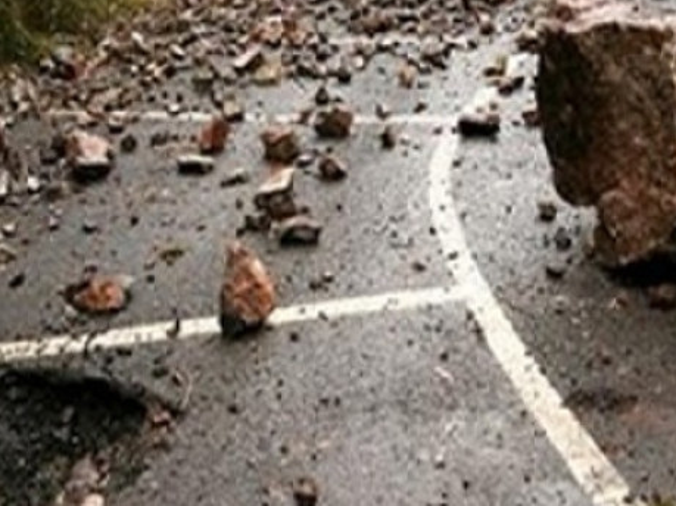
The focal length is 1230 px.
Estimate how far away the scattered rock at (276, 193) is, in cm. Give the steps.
Endpoints: (279, 168), (279, 219)
Actual size ≈ 27.5 cm
Size in pixels = 219 − 168 = 51 px
Depth = focal length × actual size ÷ size in pixels = 1230 × 27.5 ÷ 51 = 663.2 cm
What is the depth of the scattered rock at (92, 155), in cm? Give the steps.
Endpoints: (83, 130), (83, 182)
Actual size ≈ 31.5 cm
Size in pixels = 182 − 130 = 52 px
Depth = focal length × actual size ÷ size in pixels = 1230 × 31.5 ÷ 52 = 745.1 cm
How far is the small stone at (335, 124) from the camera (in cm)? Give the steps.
Endpoints: (313, 122), (353, 122)
Actual size ≈ 26.0 cm
Size in pixels = 353 − 313 = 40 px
Depth = focal length × actual size ÷ size in pixels = 1230 × 26.0 ÷ 40 = 799.5 cm
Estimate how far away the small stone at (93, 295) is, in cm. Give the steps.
Endpoints: (63, 295), (130, 295)
Actual size ≈ 30.6 cm
Size in pixels = 130 − 63 = 67 px
Depth = focal length × actual size ÷ size in pixels = 1230 × 30.6 ÷ 67 = 561.8 cm
